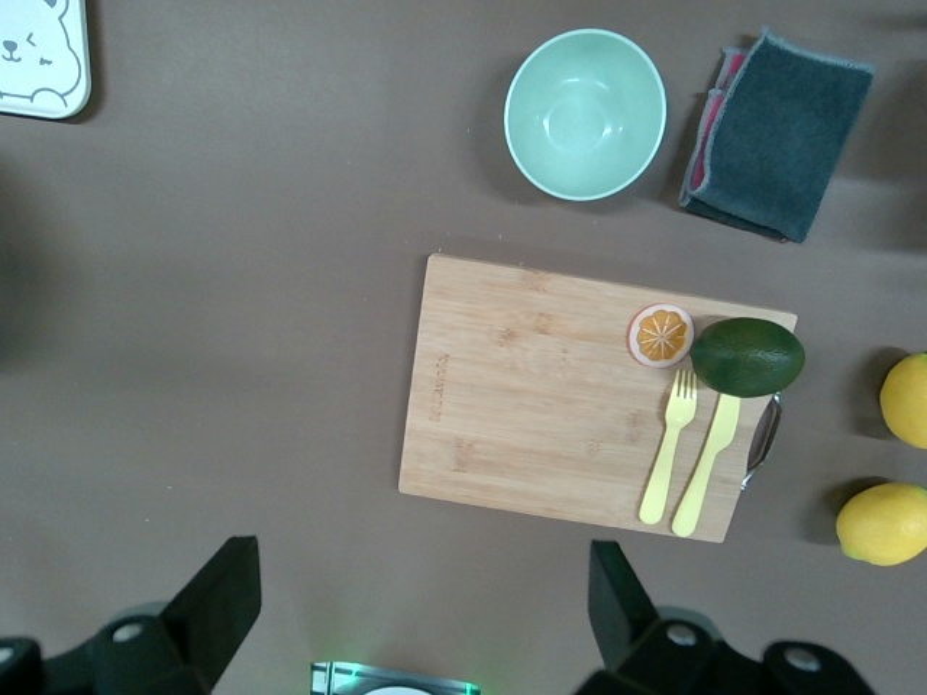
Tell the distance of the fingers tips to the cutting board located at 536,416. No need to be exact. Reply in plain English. Something like 37 centimetres.
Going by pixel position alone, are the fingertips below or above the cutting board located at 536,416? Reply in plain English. In the image, the fingertips are below the cutting board located at 536,416.
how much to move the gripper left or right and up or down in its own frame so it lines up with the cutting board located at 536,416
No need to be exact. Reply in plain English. It's 8 centimetres right and 4 centimetres down.
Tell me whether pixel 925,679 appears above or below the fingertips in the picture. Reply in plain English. Pixel 925,679 appears below the fingertips in the picture.
